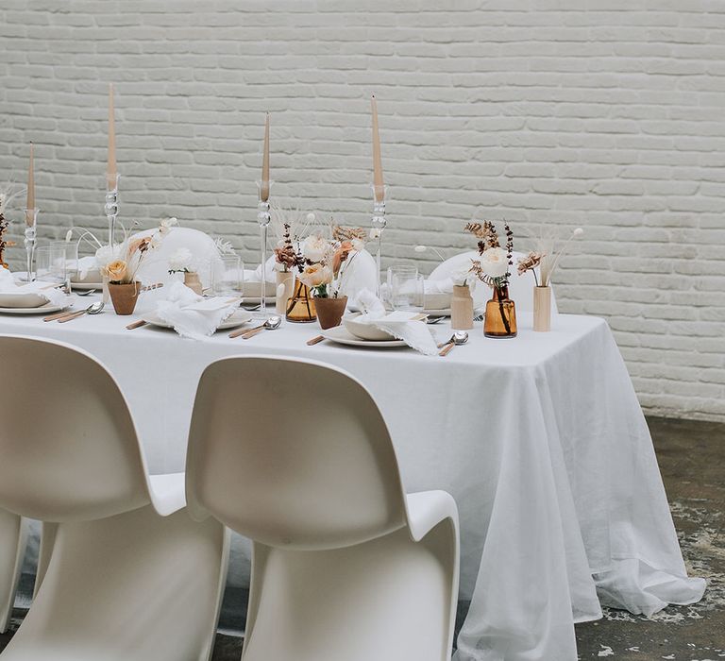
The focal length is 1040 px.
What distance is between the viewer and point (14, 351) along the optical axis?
1959mm

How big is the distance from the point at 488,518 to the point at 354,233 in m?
0.84

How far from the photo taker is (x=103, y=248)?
2844 mm

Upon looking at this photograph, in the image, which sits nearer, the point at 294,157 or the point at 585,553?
the point at 585,553

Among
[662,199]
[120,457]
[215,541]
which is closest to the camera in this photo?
[120,457]

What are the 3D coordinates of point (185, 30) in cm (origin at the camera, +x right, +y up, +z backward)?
(-92, 155, -538)

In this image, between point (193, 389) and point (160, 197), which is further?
point (160, 197)

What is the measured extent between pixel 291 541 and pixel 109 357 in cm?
84

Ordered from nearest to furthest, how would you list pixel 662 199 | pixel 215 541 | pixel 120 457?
1. pixel 120 457
2. pixel 215 541
3. pixel 662 199

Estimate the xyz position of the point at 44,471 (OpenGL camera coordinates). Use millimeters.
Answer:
(-632, -281, -2062)

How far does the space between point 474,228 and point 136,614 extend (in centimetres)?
121

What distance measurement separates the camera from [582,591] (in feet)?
7.80

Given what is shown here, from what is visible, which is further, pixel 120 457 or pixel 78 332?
pixel 78 332

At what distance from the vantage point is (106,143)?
5641 millimetres

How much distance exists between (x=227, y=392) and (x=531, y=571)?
0.80 metres

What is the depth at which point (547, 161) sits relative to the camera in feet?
16.1

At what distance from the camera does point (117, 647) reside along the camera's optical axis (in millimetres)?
2287

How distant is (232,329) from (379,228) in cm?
46

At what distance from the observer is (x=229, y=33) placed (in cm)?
530

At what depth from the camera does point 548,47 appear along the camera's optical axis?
15.8 feet

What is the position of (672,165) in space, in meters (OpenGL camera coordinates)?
(1.42, 0.75, -4.73)

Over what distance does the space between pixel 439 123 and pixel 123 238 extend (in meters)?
1.83

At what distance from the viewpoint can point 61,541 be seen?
244 centimetres
